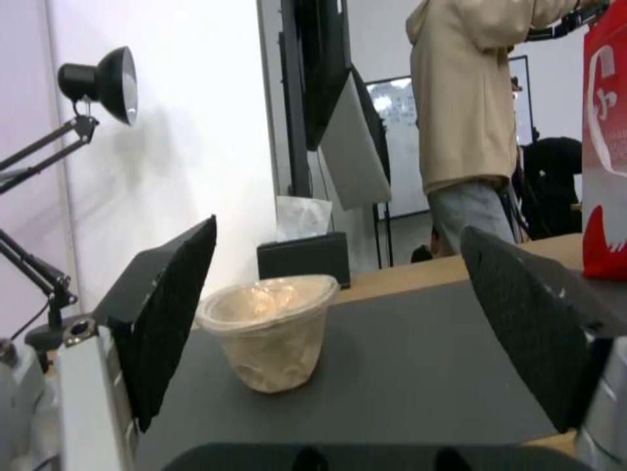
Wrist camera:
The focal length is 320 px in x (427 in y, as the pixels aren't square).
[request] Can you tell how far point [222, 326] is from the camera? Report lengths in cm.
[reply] 25.3 centimeters
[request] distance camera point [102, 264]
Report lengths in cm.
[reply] 84.6 centimeters
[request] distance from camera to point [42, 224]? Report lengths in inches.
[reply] 31.4 inches
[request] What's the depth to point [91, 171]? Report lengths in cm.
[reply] 84.1 centimeters
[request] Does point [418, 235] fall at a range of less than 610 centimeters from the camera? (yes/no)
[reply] Yes
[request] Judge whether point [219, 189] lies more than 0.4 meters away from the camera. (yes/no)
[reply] Yes
